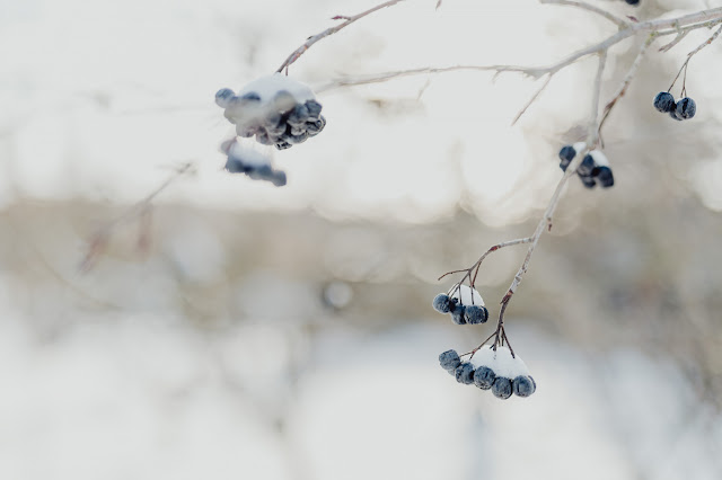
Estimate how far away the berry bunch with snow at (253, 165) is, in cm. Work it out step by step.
Endpoints: (220, 145), (286, 184)
True size ≈ 2.6 cm
Size in the image = √((286 - 220)² + (184 - 145)²) = 77 px
Focal length ≈ 1680 px
Distance = focal length × true size / size in the image = 1680 × 2.6 / 77 = 56.7 cm
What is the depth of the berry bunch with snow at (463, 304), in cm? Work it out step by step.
Endpoints: (432, 304), (484, 304)
True size ≈ 1.9 cm
Size in the image = 484 - 432 = 52 px
Distance = focal length × true size / size in the image = 1680 × 1.9 / 52 = 61.4 cm
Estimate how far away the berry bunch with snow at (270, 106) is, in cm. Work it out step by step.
Endpoints: (228, 121), (315, 96)
True size ≈ 3.0 cm
Size in the image = √((315 - 228)² + (121 - 96)²) = 91 px
Distance = focal length × true size / size in the image = 1680 × 3.0 / 91 = 55.4 cm
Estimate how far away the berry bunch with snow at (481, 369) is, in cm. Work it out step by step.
Endpoints: (441, 353), (535, 390)
True size ≈ 3.6 cm
Size in the image = √((535 - 441)² + (390 - 353)²) = 101 px
Distance = focal length × true size / size in the image = 1680 × 3.6 / 101 = 59.9 cm
